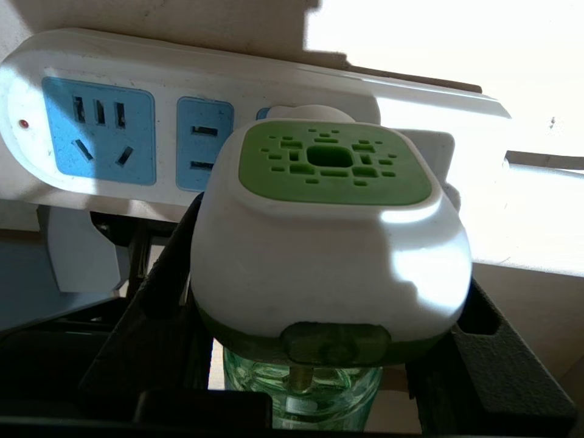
Measure the spot at pixel (263, 36) to the spot at pixel (107, 184), straight line.
[A] 8.1 cm
[B] 5.0 cm
A
Find the distance between the spot at pixel (30, 233) and the spot at pixel (103, 100).
[A] 124.5 cm
[B] 82.0 cm
A
is the camera less than 120 cm away from the spot at pixel (124, 257)
[A] Yes
[B] No
A
Is the spot at pixel (107, 184) out past 7 cm from the camera?
[A] No
[B] Yes
B
Hey, which is nearer the camera, the spot at pixel (263, 36) or the spot at pixel (30, 233)?
[A] the spot at pixel (30, 233)
[B] the spot at pixel (263, 36)
B
Quick one: depth of the spot at pixel (563, 114)?
[A] 24.5 cm
[B] 15.2 cm
B
Checking: how far is the spot at pixel (103, 100) from my camera right now?
[A] 26.9 cm
[B] 12.9 cm
[C] 6.2 cm
B
